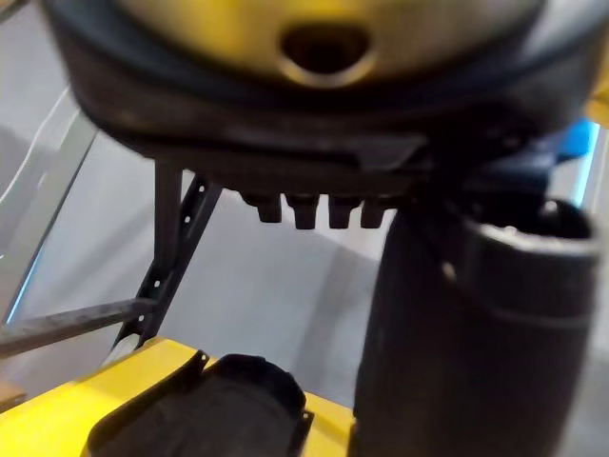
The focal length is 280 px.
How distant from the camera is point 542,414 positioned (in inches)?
1.78

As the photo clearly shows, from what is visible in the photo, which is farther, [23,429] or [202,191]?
[202,191]

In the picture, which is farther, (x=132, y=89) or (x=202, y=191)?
(x=202, y=191)

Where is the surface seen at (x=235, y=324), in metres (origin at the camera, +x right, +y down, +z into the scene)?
(-0.232, 0.226, 0.806)

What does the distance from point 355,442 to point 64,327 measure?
363mm

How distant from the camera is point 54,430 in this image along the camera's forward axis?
233 mm

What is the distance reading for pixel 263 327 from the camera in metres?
0.812

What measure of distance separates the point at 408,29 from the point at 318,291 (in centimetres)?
79.7

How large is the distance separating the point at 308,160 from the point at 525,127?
0.109 ft

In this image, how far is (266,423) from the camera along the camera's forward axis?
1.009ft

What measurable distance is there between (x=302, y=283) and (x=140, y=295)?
41.7 cm

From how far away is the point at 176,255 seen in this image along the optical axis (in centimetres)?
48.7

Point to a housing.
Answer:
[214, 410]

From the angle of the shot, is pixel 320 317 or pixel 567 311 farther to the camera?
pixel 320 317

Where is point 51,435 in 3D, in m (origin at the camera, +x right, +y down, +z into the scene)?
(-0.218, 0.156, 0.227)

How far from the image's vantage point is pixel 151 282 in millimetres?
484

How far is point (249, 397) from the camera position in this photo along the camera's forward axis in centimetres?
33.7

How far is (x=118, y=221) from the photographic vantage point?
0.792 metres
